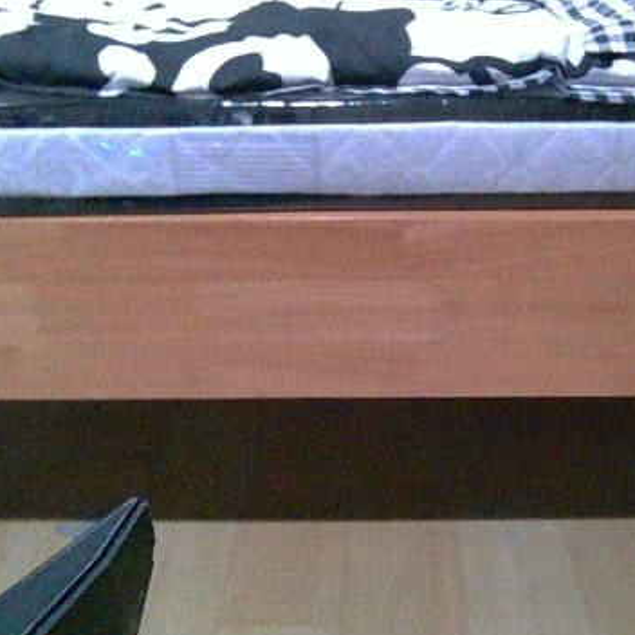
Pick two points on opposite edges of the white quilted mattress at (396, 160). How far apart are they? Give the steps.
True size ≈ 5.7 cm
Endpoints: (396, 124), (397, 194)
Apparent size = √((397 - 396)² + (194 - 124)²) = 70 px
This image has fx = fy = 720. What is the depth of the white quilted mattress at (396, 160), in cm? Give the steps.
Distance from the camera = focal length × true size / apparent size = 720 × 5.7 / 70 = 58.6 cm
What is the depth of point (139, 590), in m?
0.09
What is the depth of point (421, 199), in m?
0.61
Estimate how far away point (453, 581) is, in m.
0.81
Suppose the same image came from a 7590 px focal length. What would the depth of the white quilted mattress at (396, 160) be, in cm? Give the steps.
Distance from the camera = focal length × true size / apparent size = 7590 × 5.7 / 70 = 618.0 cm
